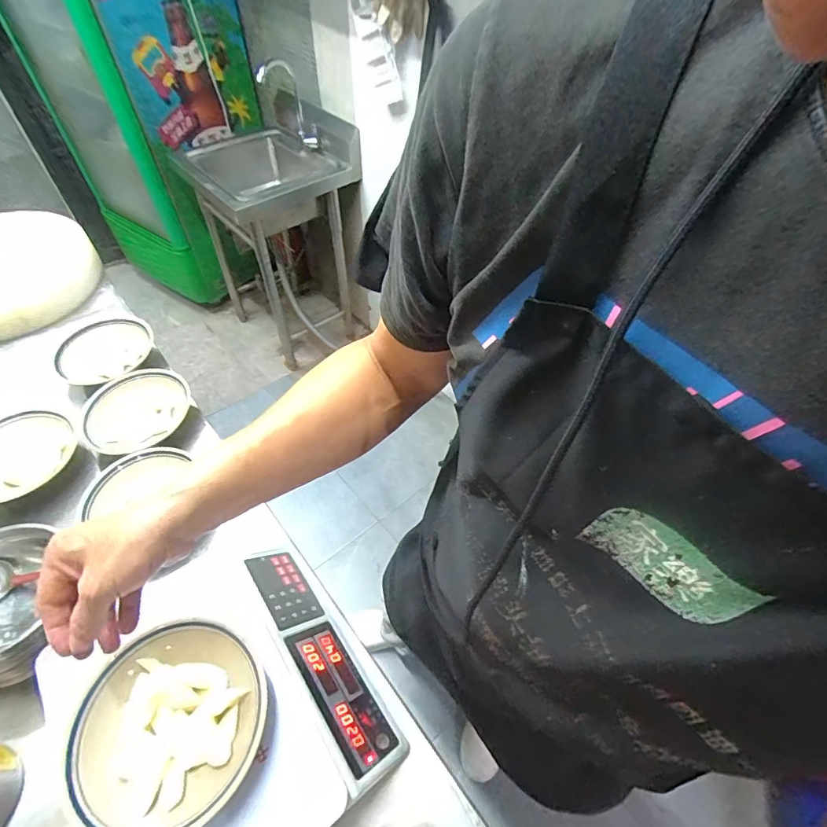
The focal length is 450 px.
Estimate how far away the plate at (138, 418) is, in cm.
85.7
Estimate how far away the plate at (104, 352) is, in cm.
94.2
